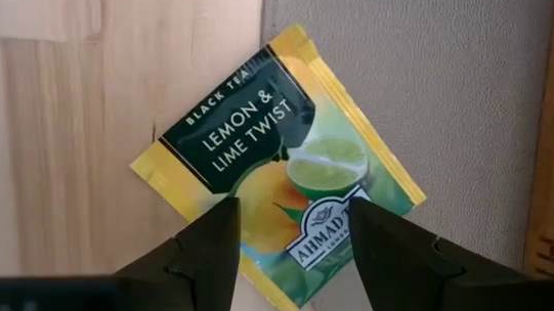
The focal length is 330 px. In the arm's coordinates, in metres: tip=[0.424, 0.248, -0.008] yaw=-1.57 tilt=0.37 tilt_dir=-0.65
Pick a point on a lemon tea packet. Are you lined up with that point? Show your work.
Lemon tea packet: pixel (275, 143)
Where the gripper would land: (296, 214)
Offset right in the image ≈ -0.008 m
Offset up in the image ≈ 0.023 m
Image right, in the arm's axes = (cos(yaw), sin(yaw)) = (cos(-1.57), sin(-1.57)) = (0.001, -1.000)
Image up, in the arm's axes = (-sin(yaw), cos(yaw)) = (1.000, 0.001)
Move = offset right × image right + offset up × image up = -0.008 × (0.001, -1.000) + 0.023 × (1.000, 0.001) = (0.023, 0.008) m
Target = tip + move = (0.424, 0.248) + (0.023, 0.008) = (0.447, 0.256) m
Distance to move = √(0.023² + 0.008²) = 0.024 m
Lined up (within 0.02 m)? 0.024 ≥ 0.02, so no
